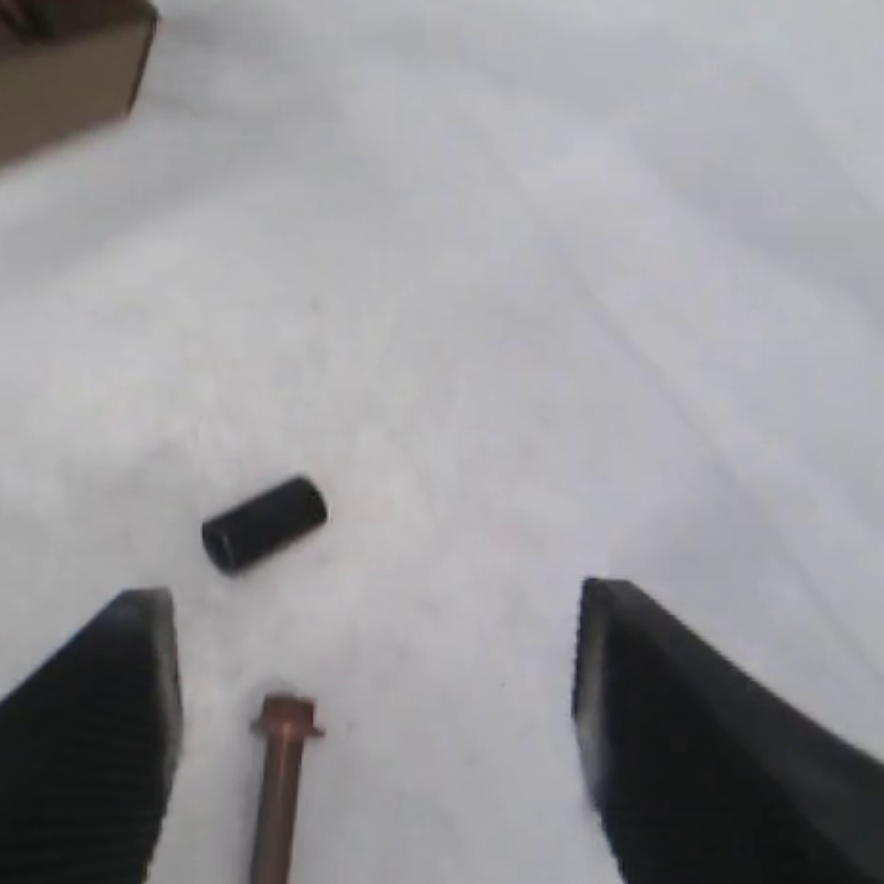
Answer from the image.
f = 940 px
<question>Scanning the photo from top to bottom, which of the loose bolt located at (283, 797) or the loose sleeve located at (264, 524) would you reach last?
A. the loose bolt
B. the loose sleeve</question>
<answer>A</answer>
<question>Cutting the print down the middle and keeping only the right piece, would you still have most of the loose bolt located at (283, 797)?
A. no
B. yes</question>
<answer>A</answer>
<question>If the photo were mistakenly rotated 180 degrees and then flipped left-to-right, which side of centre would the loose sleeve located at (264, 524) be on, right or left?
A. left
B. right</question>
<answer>A</answer>
